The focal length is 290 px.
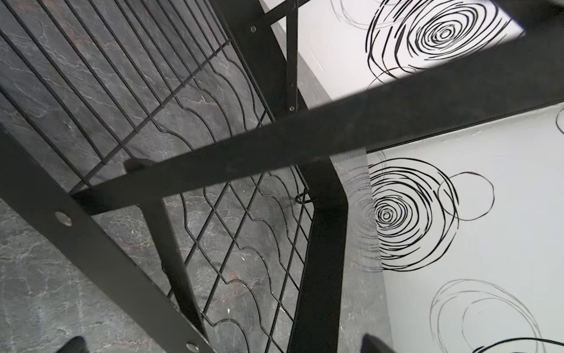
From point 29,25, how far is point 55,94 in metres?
0.04

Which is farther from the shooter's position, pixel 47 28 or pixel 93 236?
pixel 47 28

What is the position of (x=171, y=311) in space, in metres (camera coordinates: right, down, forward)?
(-0.055, 0.062, 0.134)

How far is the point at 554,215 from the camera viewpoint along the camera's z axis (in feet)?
2.51

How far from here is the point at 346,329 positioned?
52.0cm

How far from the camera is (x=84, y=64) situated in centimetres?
18.2

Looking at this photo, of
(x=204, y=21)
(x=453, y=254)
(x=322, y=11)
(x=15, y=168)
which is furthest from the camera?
(x=453, y=254)

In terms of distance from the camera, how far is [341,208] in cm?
42.9

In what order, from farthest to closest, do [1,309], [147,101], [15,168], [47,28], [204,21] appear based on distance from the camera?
[204,21] > [147,101] > [47,28] > [1,309] > [15,168]

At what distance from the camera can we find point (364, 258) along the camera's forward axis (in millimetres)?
699

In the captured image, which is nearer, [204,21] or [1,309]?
[1,309]

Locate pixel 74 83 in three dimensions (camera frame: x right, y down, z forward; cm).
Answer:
(-14.0, -5.9, 17.4)

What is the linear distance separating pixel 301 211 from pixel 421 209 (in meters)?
0.59

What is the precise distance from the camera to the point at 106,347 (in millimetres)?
163

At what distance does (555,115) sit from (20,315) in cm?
106.1

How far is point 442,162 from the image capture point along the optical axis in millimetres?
905

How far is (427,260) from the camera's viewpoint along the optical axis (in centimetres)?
83.8

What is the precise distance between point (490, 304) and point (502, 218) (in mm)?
192

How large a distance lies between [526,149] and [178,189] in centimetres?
96.2

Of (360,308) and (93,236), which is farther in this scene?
(360,308)

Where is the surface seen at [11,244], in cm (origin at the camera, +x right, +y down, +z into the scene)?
(-14.4, 3.4, 12.9)

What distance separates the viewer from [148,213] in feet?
0.34

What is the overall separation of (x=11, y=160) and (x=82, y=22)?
13.9 centimetres
